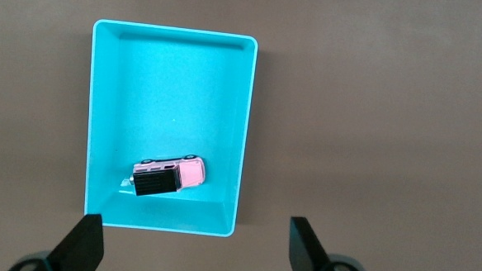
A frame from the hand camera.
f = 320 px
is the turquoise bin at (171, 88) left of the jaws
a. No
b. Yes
b
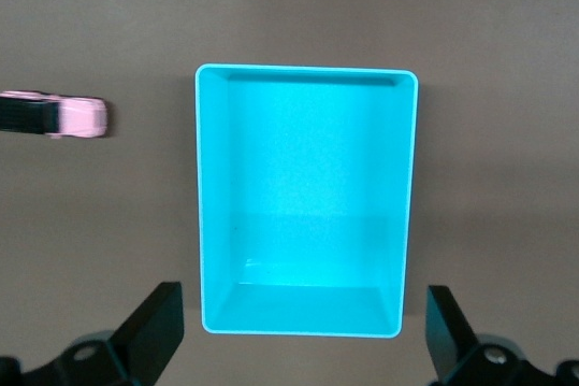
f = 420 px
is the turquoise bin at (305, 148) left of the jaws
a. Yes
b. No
a
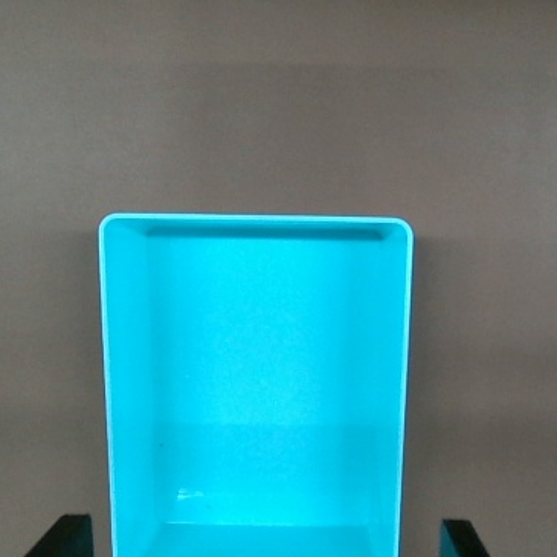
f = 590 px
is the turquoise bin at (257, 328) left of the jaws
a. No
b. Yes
b
